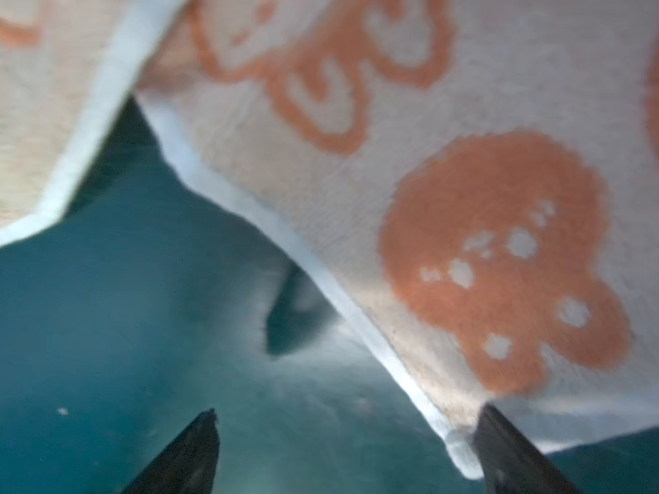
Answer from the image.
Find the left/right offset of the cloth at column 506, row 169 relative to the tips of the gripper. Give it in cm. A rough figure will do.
4 centimeters right.
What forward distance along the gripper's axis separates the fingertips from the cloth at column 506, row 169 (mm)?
8 millimeters.
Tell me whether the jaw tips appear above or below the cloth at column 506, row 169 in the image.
Below.
